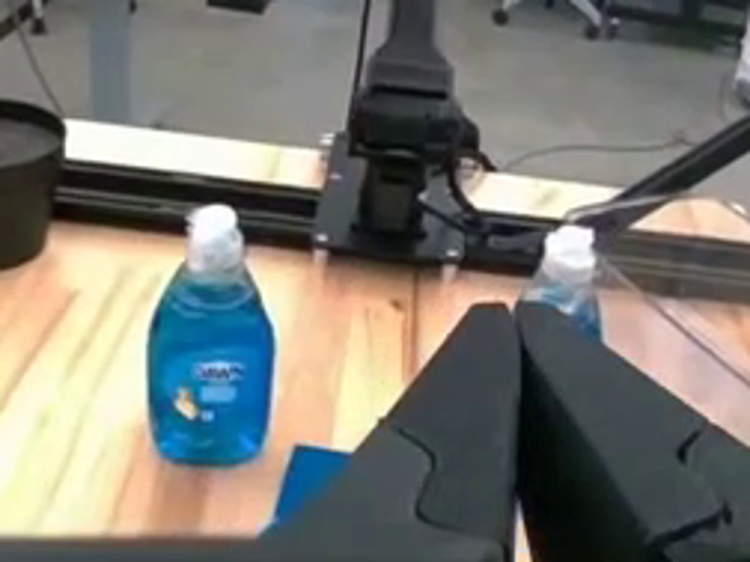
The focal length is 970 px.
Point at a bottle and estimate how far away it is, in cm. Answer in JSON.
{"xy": [215, 343], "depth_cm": 54.4}
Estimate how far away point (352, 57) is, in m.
3.53
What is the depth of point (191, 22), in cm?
359.9
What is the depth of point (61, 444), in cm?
58.5
